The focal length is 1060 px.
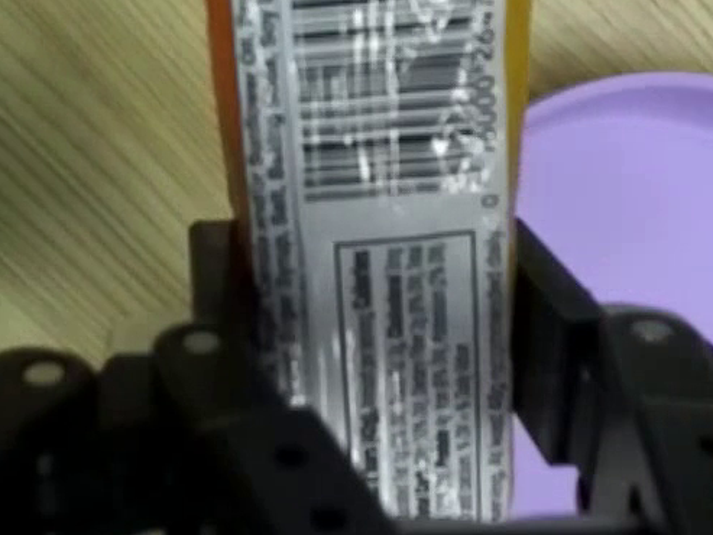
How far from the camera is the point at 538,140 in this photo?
28.2cm

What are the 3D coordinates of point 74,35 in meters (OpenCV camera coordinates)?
(-0.071, -0.059, 0.258)

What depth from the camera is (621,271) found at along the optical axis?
0.987 feet

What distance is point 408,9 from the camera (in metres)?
0.137

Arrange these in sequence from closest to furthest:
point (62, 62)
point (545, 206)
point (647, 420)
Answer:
point (647, 420) → point (62, 62) → point (545, 206)

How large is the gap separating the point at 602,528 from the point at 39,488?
5.7cm

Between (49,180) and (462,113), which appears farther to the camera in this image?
(49,180)

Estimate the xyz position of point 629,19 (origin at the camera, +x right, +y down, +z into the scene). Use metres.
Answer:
(0.068, -0.064, 0.280)

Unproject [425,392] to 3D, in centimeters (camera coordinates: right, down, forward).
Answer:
(0.9, 1.8, 15.7)

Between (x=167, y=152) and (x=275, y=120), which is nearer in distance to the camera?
(x=275, y=120)

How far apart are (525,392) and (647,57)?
153 mm

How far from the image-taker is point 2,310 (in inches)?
10.98

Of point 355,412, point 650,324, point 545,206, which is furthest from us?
point 545,206

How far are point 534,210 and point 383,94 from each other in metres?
0.154

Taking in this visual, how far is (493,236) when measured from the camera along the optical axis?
0.151 meters

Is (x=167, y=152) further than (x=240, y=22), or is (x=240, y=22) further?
(x=167, y=152)

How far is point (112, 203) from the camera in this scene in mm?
274

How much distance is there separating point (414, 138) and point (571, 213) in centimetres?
15.6

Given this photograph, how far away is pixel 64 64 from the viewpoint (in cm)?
26.0

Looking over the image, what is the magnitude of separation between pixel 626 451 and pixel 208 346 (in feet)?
0.156

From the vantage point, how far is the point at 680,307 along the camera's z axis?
309mm

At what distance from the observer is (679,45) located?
28.5cm

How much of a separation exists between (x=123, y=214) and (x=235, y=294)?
0.136 meters
